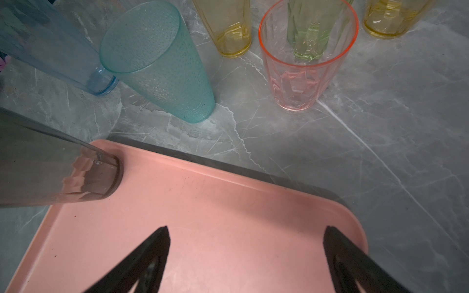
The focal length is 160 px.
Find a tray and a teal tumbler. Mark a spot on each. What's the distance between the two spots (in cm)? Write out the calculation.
Tray: at (246, 227), depth: about 18.4 cm
Teal tumbler: at (149, 53), depth: about 18.4 cm
Difference across the image: about 21.2 cm
Depth difference = 18.4 - 18.4 = 0.0 cm
Distance = sqrt(difference across the image^2 + depth difference^2) = sqrt(21.2^2 + 0.0^2) = 21.2 cm
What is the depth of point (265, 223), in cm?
18.2
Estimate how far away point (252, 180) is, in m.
0.191
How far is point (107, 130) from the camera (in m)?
0.269
